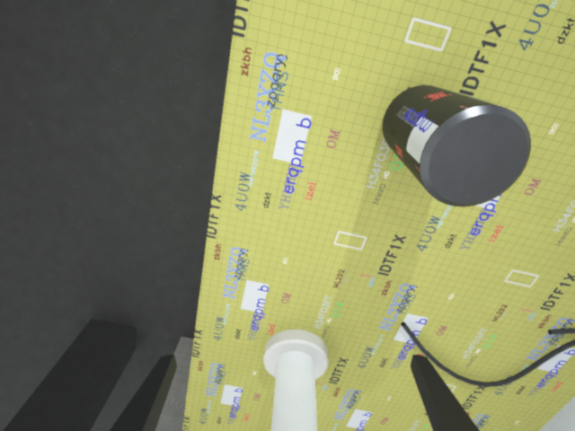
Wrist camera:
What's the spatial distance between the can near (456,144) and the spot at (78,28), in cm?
134.8 cm
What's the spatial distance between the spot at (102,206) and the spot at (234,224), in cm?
128.1 cm
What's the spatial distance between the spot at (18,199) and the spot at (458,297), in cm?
173.1 cm
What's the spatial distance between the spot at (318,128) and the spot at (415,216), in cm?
14.5 cm
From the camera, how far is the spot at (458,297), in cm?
40.3 cm
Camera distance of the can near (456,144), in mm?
195 mm
